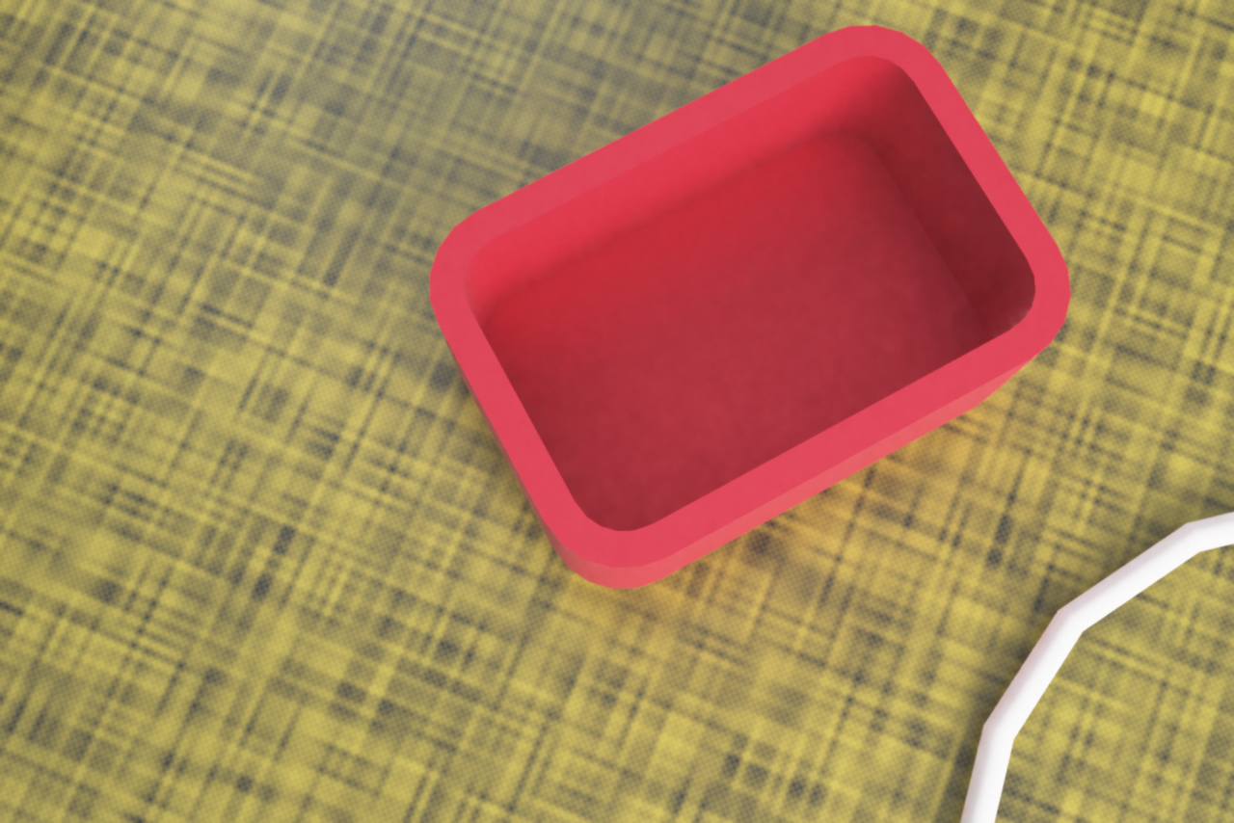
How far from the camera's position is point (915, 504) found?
10.39 inches

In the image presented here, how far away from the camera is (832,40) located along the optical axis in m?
0.245

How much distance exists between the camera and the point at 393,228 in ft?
0.903

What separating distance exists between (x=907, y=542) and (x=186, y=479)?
13.6 cm

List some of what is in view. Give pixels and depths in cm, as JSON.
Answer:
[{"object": "tray", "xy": [746, 302], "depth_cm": 26.9}]

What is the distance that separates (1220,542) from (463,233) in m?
0.149

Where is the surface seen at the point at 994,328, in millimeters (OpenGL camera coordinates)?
(70, 15, -261)

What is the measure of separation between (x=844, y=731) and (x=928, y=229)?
0.096 m

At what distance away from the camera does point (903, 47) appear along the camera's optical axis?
0.803ft

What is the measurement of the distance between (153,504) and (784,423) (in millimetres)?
119

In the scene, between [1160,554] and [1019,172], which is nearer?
[1160,554]

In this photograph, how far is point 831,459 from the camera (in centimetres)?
22.9

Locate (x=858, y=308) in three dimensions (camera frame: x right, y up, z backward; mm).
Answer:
(46, 20, -269)

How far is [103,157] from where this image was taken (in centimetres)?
27.8

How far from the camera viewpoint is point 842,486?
0.265 meters

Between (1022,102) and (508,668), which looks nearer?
(508,668)

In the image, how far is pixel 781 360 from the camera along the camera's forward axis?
0.267 metres
